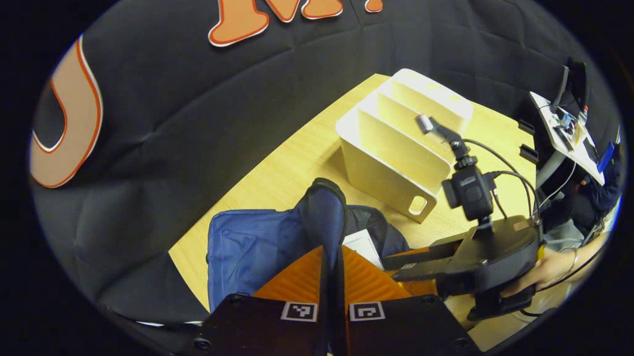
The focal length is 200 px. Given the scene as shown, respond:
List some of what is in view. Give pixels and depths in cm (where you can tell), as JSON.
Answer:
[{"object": "white bookshelf", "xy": [394, 146], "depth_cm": 39.4}, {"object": "blue schoolbag", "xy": [252, 248]}]

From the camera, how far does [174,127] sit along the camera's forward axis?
26.9cm

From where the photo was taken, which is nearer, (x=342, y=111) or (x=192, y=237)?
(x=192, y=237)

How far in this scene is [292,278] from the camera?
98mm

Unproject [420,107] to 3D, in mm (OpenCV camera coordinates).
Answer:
(274, -209, 442)

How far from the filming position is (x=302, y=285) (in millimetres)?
90

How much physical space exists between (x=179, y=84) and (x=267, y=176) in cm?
37.1

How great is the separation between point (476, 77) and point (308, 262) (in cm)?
125.7

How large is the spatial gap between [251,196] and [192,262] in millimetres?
286

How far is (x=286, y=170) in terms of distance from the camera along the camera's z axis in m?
0.550

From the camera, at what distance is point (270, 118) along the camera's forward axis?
18.48 inches

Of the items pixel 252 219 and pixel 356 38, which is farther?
pixel 356 38

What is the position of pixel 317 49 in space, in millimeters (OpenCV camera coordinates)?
(-3, -372, 404)

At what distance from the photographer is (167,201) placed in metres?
0.351

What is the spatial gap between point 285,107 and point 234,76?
0.661ft

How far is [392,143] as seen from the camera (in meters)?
0.387

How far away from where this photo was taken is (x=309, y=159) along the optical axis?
55.6cm

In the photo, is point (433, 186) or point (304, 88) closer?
point (433, 186)
